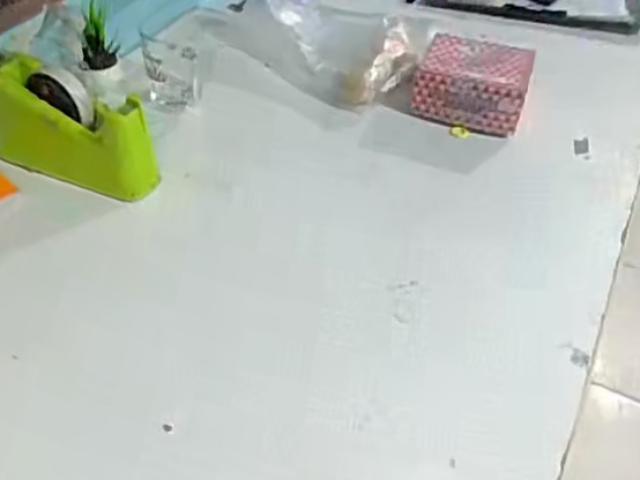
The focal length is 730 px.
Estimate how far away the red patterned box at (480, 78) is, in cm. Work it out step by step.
Edges: (414, 73), (526, 97)
Real size ≈ 14.7 cm
Size in the image = √((526 - 414)² + (97 - 73)²) = 115 px
Distance from the camera = focal length · real size / size in the image = 730 · 14.7 / 115 = 93.3 cm
